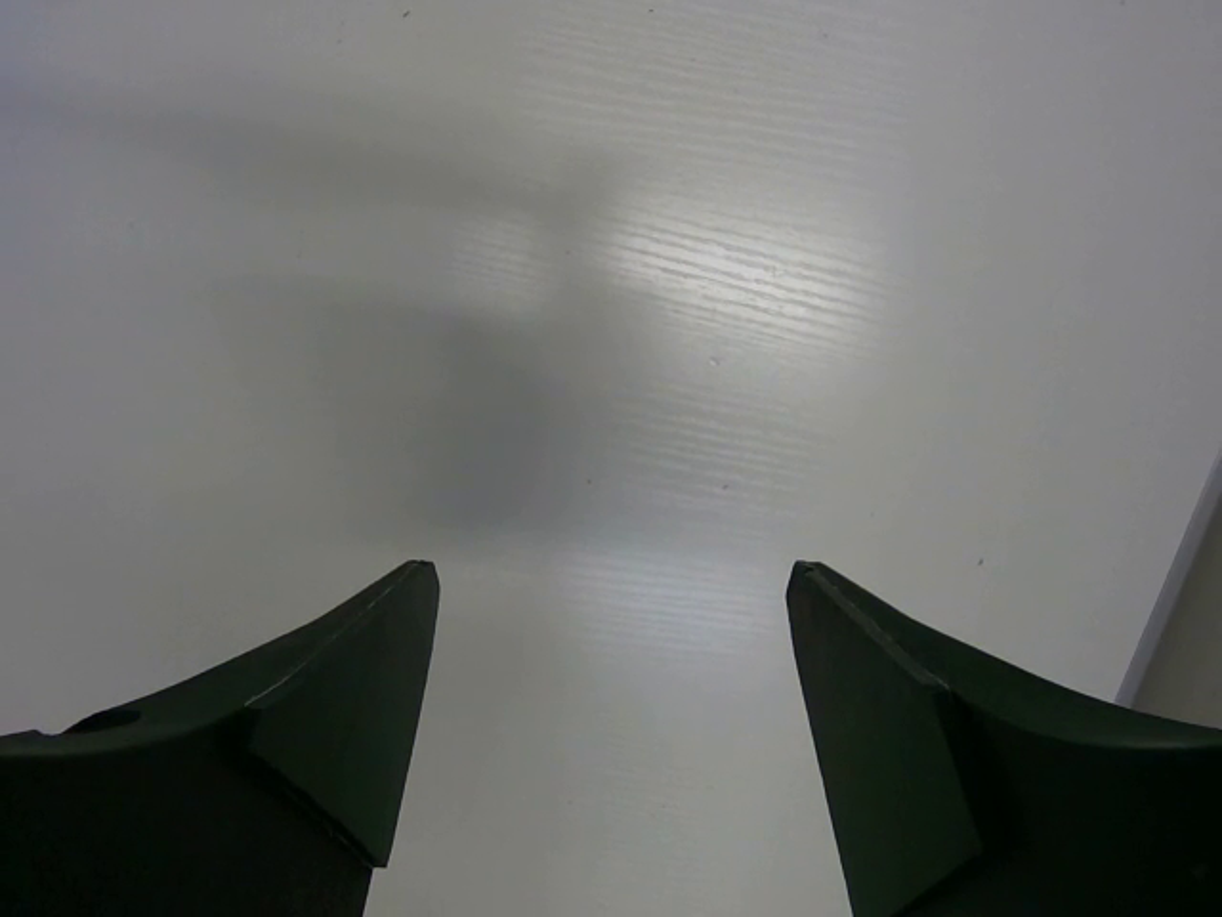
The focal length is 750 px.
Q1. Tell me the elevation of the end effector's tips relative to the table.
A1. 13.7 cm

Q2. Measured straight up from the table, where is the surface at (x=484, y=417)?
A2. 0.0 cm

